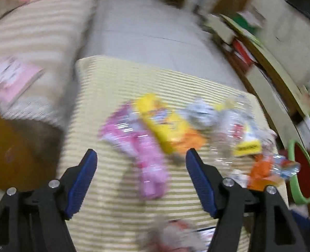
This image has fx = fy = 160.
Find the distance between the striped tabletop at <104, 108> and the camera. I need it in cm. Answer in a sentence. The camera is separated from the striped tabletop at <104, 108> by 27.2 centimetres.
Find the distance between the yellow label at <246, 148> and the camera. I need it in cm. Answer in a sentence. The camera is separated from the yellow label at <246, 148> by 27.1 centimetres.
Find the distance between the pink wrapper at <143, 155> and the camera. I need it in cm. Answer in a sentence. The camera is separated from the pink wrapper at <143, 155> by 21.3 centimetres.
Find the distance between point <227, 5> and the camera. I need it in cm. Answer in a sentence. The camera is separated from point <227, 5> by 171.6 centimetres.
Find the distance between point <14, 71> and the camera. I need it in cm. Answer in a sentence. The camera is separated from point <14, 71> by 28.8 centimetres.
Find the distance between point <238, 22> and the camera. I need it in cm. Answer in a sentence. The camera is separated from point <238, 22> by 149.5 centimetres.
